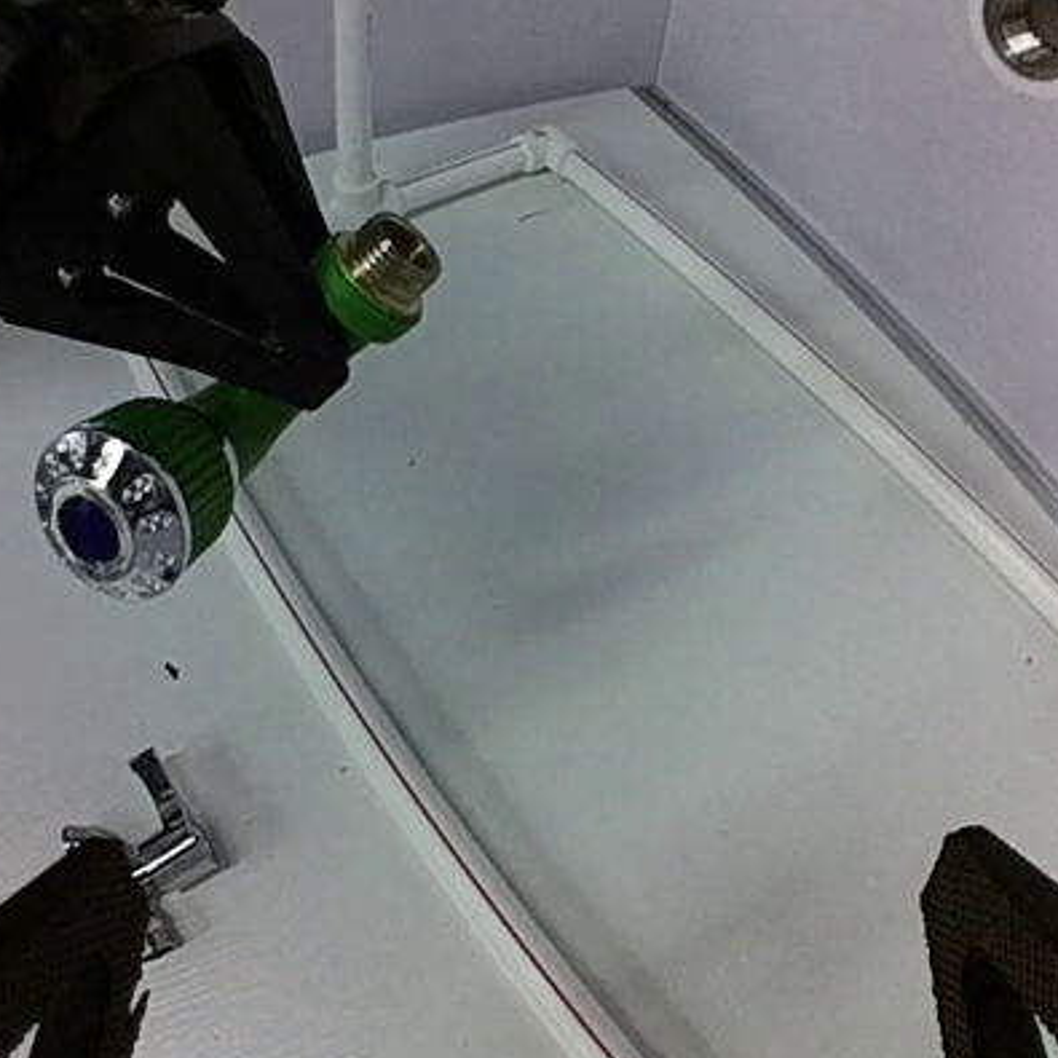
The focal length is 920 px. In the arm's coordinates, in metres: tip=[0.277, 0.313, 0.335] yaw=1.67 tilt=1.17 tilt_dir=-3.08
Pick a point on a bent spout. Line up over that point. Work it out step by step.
Bent spout: pixel (237, 421)
Going straight down, the gripper lands at: (469, 1035)
Offset right in the image ~ -0.070 m
Offset up in the image ~ 0.119 m
Image right, in the arm's axes = (cos(yaw), sin(yaw)) = (cos(1.67), sin(1.67)) = (-0.099, 0.995)
Image up, in the arm's axes = (-sin(yaw), cos(yaw)) = (-0.995, -0.099)
Move = offset right * image right + offset up * image up = -0.070 * (-0.099, 0.995) + 0.119 * (-0.995, -0.099) = (-0.111, -0.081) m
Goal = tip + move = (0.277, 0.313) + (-0.111, -0.081) = (0.166, 0.232) m
Distance to move = sqrt((-0.111)**2 + (-0.081)**2) = 0.137 m
Lined up before moving (within 0.02 m)? 0.137 >= 0.02, so no
